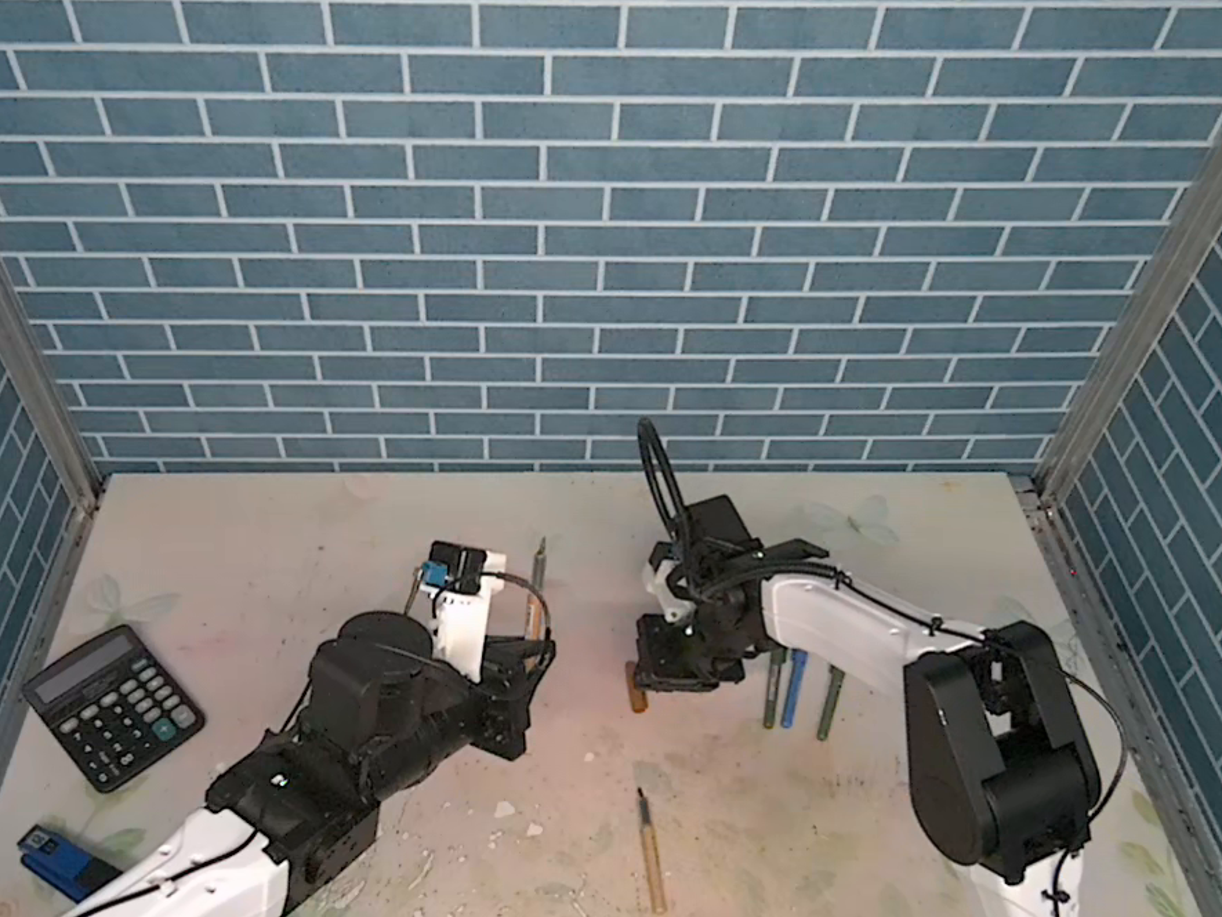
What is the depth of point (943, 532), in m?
1.22
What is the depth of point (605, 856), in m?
0.93
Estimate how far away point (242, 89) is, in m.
0.90
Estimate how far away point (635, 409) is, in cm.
118.1
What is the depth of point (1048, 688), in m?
0.61
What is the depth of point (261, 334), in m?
1.11
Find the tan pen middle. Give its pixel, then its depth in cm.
(646, 825), 94.9 cm
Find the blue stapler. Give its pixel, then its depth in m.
(46, 854), 0.892 m
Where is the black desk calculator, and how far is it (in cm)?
(109, 703), 100.7 cm
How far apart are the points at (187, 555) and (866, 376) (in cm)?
80.2
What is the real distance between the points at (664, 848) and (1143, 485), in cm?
66.9
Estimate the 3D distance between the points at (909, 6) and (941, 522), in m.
0.58
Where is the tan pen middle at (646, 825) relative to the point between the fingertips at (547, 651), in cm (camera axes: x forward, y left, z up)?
17.2, -9.5, -17.6
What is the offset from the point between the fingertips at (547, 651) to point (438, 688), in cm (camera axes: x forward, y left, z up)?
-9.9, 7.4, -1.7
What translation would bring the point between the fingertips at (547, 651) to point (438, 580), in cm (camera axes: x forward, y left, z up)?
-11.3, 7.3, 5.5
